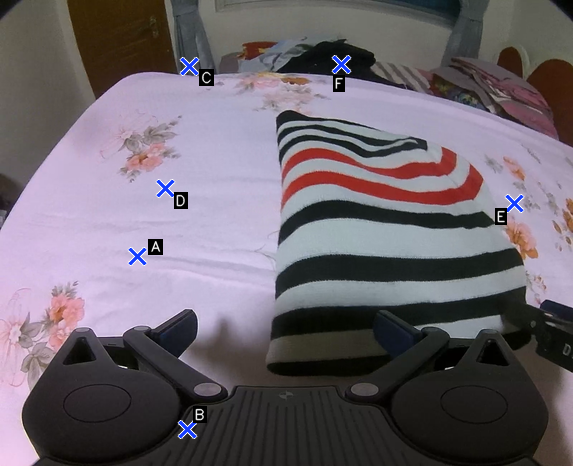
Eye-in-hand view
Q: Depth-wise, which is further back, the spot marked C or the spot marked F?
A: The spot marked C.
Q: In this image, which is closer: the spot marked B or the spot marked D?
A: The spot marked B.
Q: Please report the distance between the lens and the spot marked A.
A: Around 21.8 cm.
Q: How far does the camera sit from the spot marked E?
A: Around 27.1 cm.
